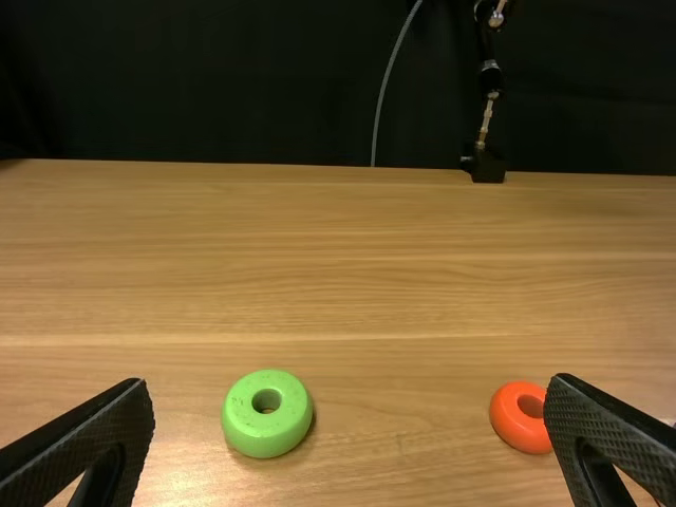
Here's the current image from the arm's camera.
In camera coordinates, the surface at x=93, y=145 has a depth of 66.1cm.
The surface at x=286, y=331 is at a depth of 31.4cm.
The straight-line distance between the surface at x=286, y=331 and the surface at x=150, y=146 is 50.4cm.
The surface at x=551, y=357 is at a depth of 30.8cm.
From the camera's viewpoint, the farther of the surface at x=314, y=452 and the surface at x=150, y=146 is the surface at x=150, y=146.
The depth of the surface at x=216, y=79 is 62.4cm.
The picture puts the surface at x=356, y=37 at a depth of 60.9cm.
